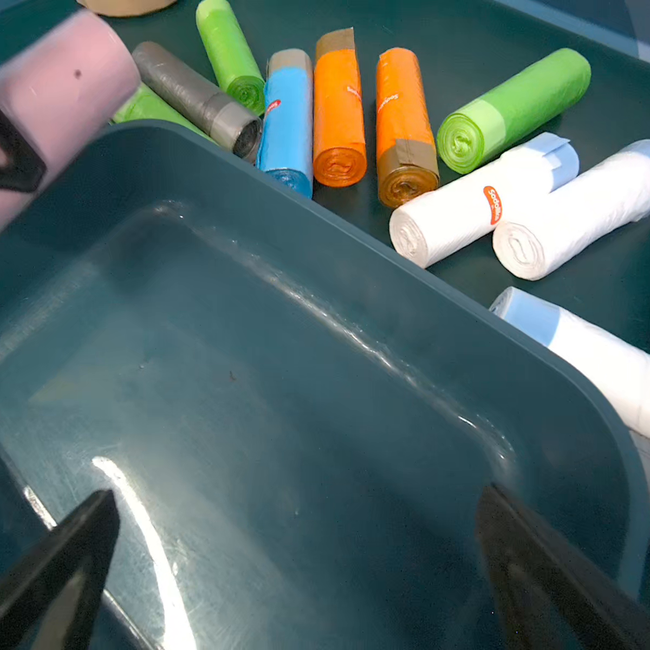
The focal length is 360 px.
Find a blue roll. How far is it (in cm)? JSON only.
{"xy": [283, 158], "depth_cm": 28.8}
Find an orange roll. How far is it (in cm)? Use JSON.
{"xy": [341, 161], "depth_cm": 30.5}
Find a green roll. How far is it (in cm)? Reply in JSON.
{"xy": [240, 79], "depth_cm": 33.5}
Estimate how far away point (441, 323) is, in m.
0.20
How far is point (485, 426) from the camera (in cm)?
22.4
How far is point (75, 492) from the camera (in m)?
0.22
